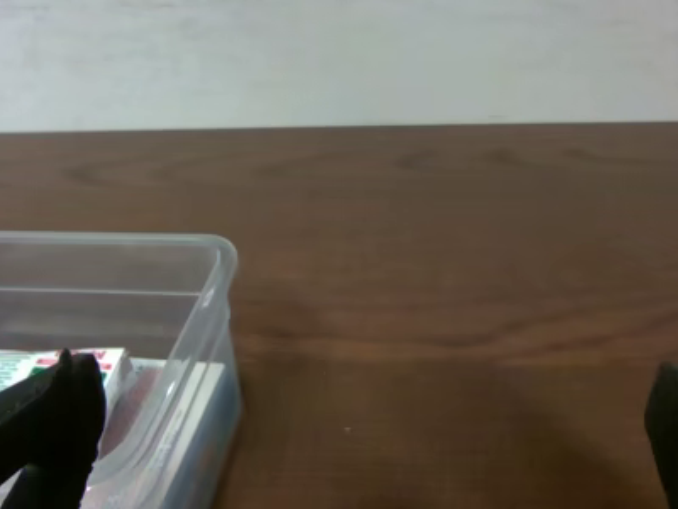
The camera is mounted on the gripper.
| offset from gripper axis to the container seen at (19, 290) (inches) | left 7.5, down 3.7 |
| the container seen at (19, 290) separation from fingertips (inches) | 10.8 |
